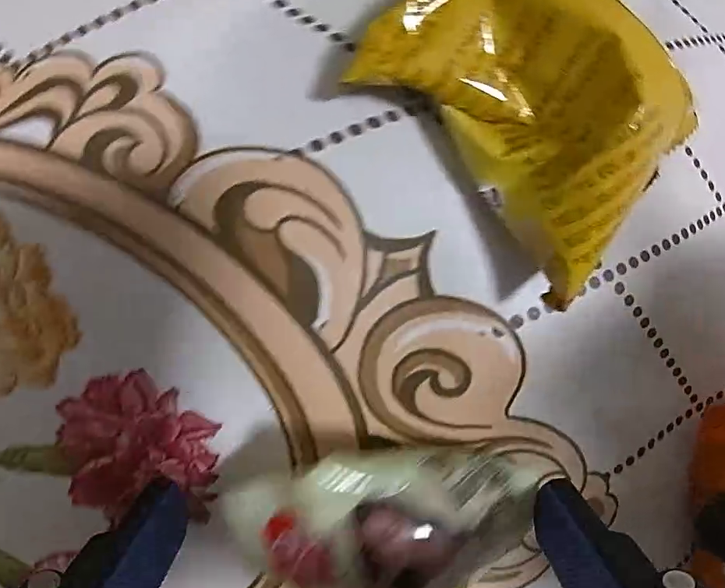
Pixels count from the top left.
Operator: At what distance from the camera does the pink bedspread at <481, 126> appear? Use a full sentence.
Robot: I can't answer that: there isn't a pink bedspread in the photo.
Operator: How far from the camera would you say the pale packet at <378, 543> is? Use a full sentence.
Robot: The camera is separated from the pale packet at <378, 543> by 9.0 cm.
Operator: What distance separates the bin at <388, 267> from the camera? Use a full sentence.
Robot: This photo doesn't show any bin.
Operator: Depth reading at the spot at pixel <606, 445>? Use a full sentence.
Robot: The spot at pixel <606, 445> lies at roughly 12.2 cm from the camera.
